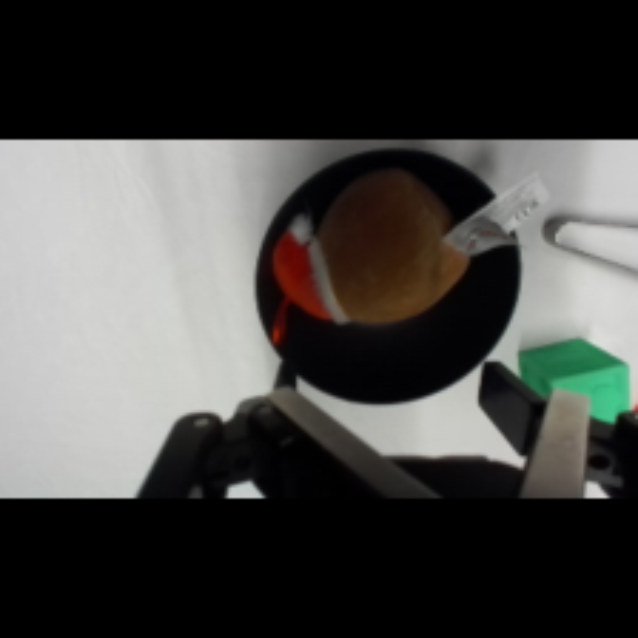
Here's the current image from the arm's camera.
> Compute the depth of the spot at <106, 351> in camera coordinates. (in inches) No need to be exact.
It's roughly 12 inches from the lens.
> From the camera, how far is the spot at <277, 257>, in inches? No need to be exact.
The depth is 9 inches.
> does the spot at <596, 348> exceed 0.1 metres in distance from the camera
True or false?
True
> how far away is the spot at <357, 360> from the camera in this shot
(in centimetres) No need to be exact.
Estimated at 28 centimetres.
